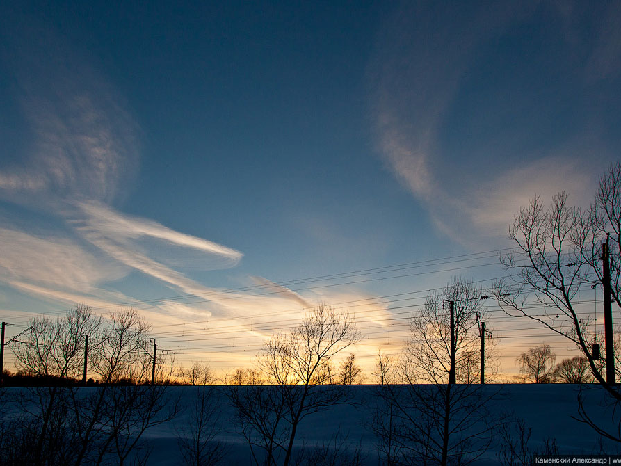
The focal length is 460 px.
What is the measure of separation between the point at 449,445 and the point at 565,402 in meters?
8.06

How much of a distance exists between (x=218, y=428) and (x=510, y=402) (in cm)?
2261

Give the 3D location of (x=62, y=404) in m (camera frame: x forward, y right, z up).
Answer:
(22.90, -12.07, -8.36)

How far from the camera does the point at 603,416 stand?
26554mm

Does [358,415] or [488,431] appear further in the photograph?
[358,415]

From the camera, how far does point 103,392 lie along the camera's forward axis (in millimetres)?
22439

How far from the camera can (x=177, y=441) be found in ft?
108

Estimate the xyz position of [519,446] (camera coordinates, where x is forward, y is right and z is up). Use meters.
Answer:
(25.74, 11.72, -12.00)

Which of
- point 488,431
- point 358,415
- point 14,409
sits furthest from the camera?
point 14,409

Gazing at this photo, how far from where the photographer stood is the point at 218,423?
38879 mm

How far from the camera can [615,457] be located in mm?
15917

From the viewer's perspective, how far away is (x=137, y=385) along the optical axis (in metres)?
26.0

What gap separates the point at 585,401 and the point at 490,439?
20.7ft

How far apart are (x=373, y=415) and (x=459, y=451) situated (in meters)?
8.51

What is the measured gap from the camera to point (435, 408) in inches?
1158

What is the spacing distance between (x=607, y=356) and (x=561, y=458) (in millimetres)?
5612

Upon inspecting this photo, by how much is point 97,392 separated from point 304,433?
48.4 feet

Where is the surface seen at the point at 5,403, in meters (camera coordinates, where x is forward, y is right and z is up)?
(48.52, -31.40, -17.60)

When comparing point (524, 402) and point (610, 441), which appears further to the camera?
point (524, 402)

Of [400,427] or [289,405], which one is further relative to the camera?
[400,427]

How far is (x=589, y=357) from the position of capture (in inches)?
417

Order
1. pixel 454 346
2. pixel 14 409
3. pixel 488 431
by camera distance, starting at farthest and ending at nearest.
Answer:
pixel 14 409, pixel 488 431, pixel 454 346

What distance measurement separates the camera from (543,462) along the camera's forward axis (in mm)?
19405
